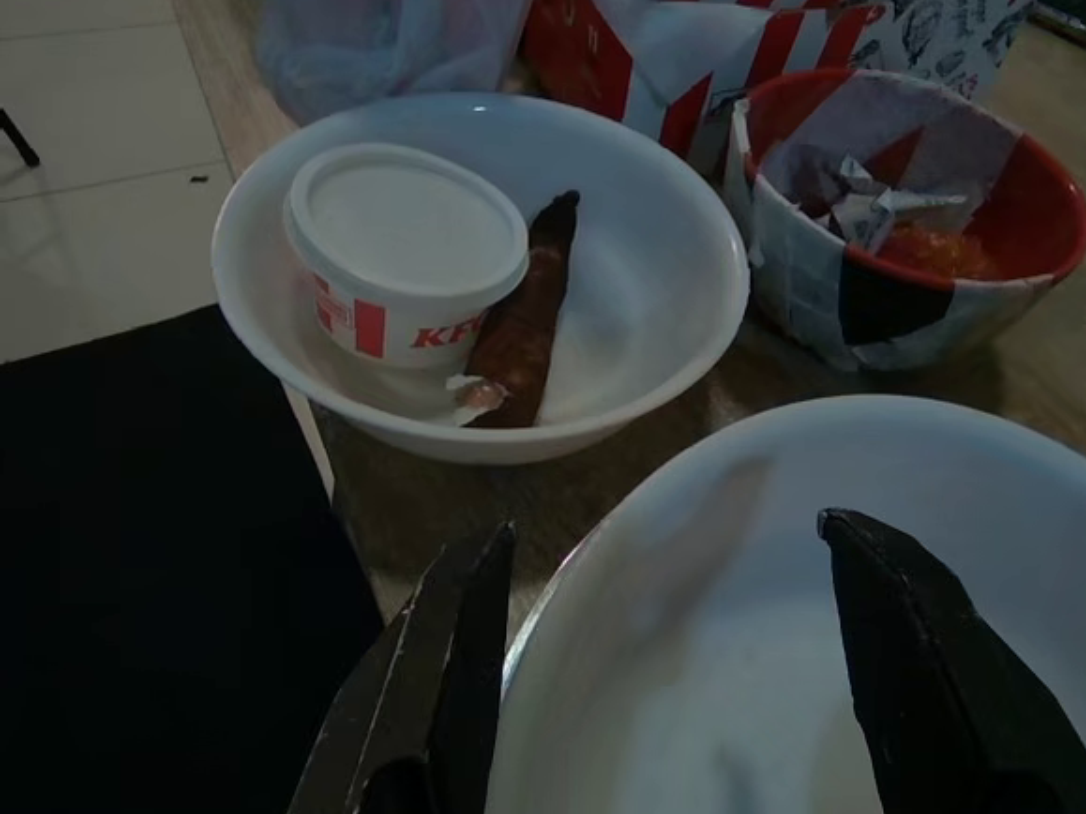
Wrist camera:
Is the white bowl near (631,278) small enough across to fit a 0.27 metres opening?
yep
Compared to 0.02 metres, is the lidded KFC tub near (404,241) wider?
yep
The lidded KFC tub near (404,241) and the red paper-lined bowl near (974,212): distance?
0.210 metres
